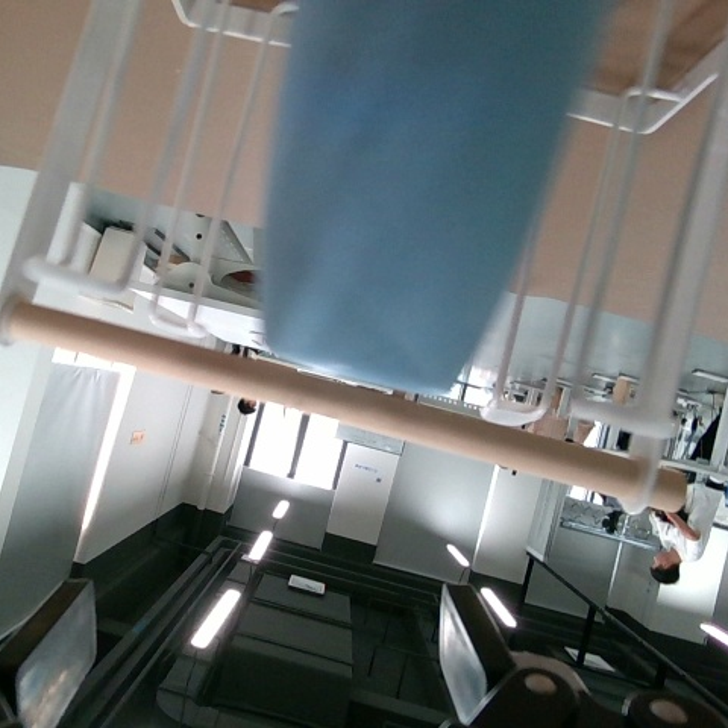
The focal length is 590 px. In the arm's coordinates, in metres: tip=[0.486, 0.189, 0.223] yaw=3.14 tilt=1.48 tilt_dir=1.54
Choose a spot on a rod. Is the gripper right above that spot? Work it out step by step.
Rod: pixel (608, 473)
Spot straight below the gripper: (347, 296)
Error right in the picture: about 0.097 m
Error up in the picture: about -0.025 m
Picture right, in the arm's axes = (cos(yaw), sin(yaw)) = (cos(3.14), sin(3.14)) = (-1.000, 0.002)
Picture up, in the arm's axes = (-sin(yaw), cos(yaw)) = (-0.002, -1.000)
Move = error right * picture right + error up * picture up = 0.097 * (-1.000, 0.002) + (-0.025) * (-0.002, -1.000) = (-0.097, 0.025) m
Target = tip + move = (0.486, 0.189) + (-0.097, 0.025) = (0.389, 0.214) m
Distance to move = sqrt((-0.097)^2 + 0.025^2) = 0.100 m
Lined up (within 0.02 m)? 0.100 >= 0.02, so no
